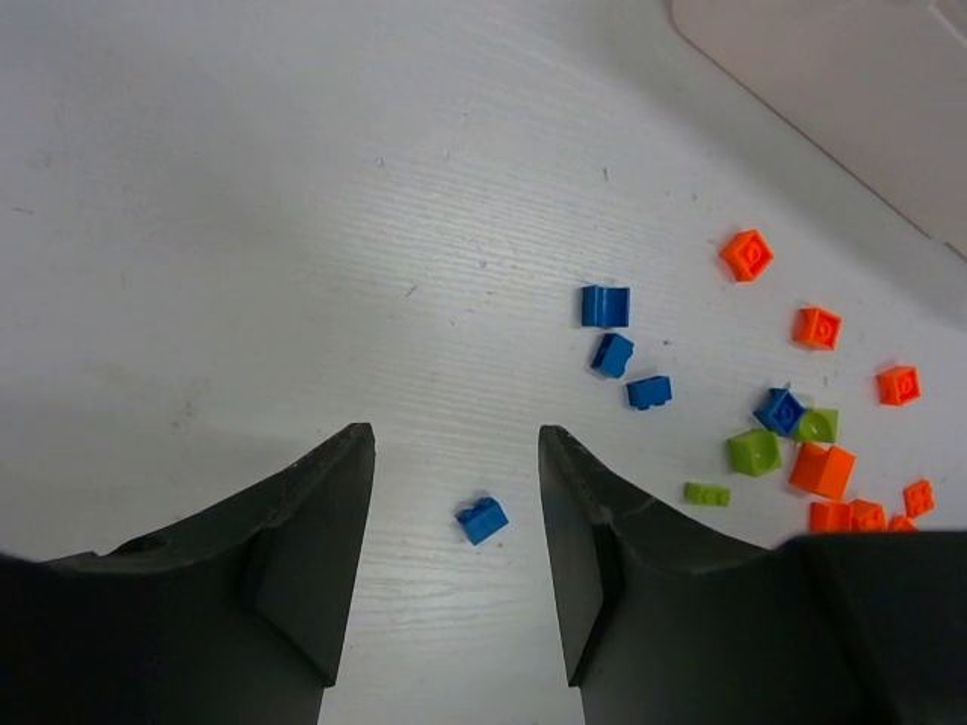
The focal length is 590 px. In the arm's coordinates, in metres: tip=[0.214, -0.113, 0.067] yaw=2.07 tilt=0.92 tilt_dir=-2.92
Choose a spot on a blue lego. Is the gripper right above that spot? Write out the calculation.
Blue lego: pixel (482, 520)
Spot straight below the gripper: (408, 413)
Gap right in the image: about 0.026 m
Gap up in the image: about -0.039 m
Image right, in the arm's axes = (cos(yaw), sin(yaw)) = (cos(2.07), sin(2.07)) = (-0.479, 0.878)
Image up, in the arm's axes = (-sin(yaw), cos(yaw)) = (-0.878, -0.479)
Move = gap right * image right + gap up * image up = 0.026 * (-0.479, 0.878) + (-0.039) * (-0.878, -0.479) = (0.022, 0.042) m
New position = tip + move = (0.214, -0.113) + (0.022, 0.042) = (0.236, -0.071) m
Length of the move = sqrt(0.022^2 + 0.042^2) = 0.047 m
Lined up (within 0.02 m)? 0.047 >= 0.02, so no
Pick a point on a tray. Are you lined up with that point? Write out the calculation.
Tray: pixel (846, 91)
Spot straight below the gripper: (408, 413)
Gap right in the image: about 0.166 m
Gap up in the image: about 0.123 m
Image right, in the arm's axes = (cos(yaw), sin(yaw)) = (cos(2.07), sin(2.07)) = (-0.479, 0.878)
Image up, in the arm's axes = (-sin(yaw), cos(yaw)) = (-0.878, -0.479)
Move = gap right * image right + gap up * image up = 0.166 * (-0.479, 0.878) + 0.123 * (-0.878, -0.479) = (-0.188, 0.087) m
New position = tip + move = (0.214, -0.113) + (-0.188, 0.087) = (0.026, -0.026) m
Length of the move = sqrt((-0.188)^2 + 0.087^2) = 0.207 m
Lined up (within 0.02 m)? 0.207 >= 0.02, so no
